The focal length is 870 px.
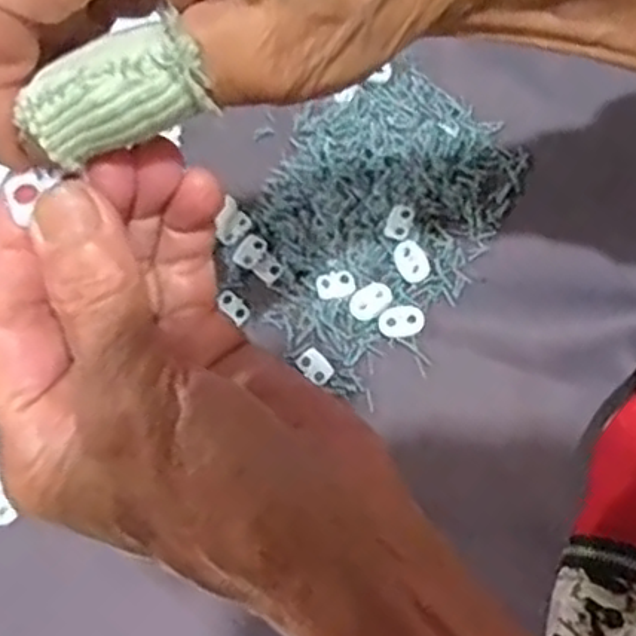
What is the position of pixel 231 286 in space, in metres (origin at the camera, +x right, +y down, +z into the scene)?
(-0.043, -0.017, 0.456)

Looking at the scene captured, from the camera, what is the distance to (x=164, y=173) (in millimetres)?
218

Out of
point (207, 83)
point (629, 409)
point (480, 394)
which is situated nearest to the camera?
point (207, 83)

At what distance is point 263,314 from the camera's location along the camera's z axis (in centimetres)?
45.0

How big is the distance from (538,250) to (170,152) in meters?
0.265

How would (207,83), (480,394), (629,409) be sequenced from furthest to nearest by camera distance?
(480,394), (629,409), (207,83)

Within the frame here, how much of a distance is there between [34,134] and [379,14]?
0.078 m

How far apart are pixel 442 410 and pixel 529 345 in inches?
2.12

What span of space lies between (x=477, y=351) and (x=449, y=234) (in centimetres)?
6.4

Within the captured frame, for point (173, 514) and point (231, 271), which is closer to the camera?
point (173, 514)

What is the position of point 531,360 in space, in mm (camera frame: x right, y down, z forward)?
(105, 21, 420)

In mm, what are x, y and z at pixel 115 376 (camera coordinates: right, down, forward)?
(-43, 13, 195)

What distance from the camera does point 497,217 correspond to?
44.6cm

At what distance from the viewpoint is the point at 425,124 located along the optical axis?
45.5 cm

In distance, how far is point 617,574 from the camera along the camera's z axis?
0.334m

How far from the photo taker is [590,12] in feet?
0.772

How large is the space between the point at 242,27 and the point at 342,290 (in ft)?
0.857

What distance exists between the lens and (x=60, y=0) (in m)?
0.174

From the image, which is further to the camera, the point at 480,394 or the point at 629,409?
the point at 480,394

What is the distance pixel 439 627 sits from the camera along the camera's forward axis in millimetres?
226

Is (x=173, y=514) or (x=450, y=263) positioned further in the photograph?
(x=450, y=263)

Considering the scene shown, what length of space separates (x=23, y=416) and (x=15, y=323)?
0.072ft

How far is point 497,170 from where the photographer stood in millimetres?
452
